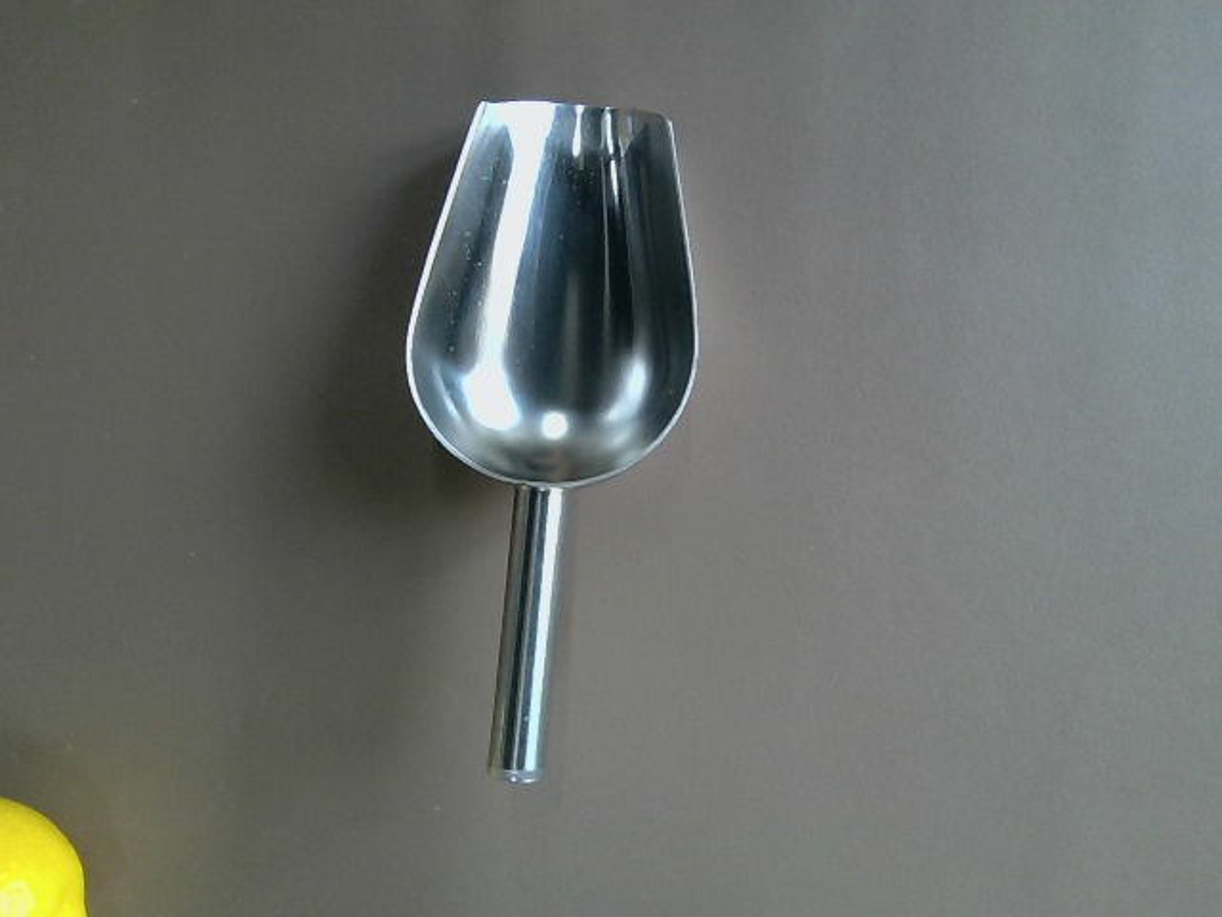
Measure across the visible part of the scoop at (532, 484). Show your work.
Physical span ≈ 22.4 cm
Edges: (494, 768), (585, 105)
Apparent span = √((585 − 494)² + (768 − 105)²) = 669 px
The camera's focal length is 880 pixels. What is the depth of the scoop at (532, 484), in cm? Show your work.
Distance = focal length × physical span / apparent span = 880 × 22.4 / 669 = 29.5 cm
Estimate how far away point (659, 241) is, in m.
0.294
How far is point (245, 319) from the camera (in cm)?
33.8
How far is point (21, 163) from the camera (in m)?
0.340
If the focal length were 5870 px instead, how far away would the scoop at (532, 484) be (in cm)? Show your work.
Distance = focal length × physical span / apparent span = 5870 × 22.4 / 669 = 196.5 cm
